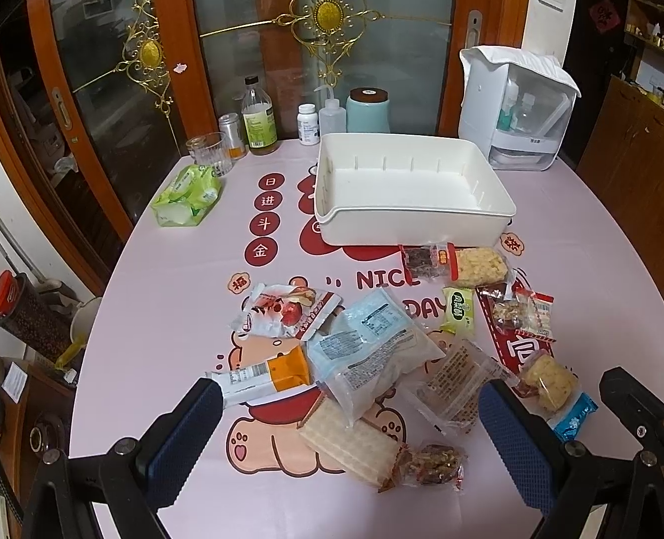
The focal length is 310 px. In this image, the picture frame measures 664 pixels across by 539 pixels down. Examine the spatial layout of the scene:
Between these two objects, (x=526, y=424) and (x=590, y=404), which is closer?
(x=526, y=424)

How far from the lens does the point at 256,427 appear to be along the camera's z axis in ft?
1.032

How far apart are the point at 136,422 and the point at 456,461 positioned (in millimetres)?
398

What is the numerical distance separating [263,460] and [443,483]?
7.97 inches

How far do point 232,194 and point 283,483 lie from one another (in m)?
0.532

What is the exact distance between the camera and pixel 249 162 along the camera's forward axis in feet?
2.248

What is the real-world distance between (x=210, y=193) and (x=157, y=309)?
0.263 meters

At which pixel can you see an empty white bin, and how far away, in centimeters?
(412, 191), 57.8 centimeters

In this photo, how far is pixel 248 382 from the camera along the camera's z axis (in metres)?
0.332

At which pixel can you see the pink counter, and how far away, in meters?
(160, 306), 0.431 meters

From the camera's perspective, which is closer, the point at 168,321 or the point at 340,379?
the point at 340,379

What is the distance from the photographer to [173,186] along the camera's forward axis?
1.738ft

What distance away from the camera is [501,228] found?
0.431 meters

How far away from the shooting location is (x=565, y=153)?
2271mm

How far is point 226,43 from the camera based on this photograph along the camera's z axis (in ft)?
1.816

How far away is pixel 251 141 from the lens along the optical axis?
0.671 m

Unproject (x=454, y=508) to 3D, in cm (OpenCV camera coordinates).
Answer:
(13.1, 25.7, 23.9)

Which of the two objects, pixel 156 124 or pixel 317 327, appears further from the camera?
pixel 156 124

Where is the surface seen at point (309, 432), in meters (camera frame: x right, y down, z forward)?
(-0.026, 0.174, 0.297)
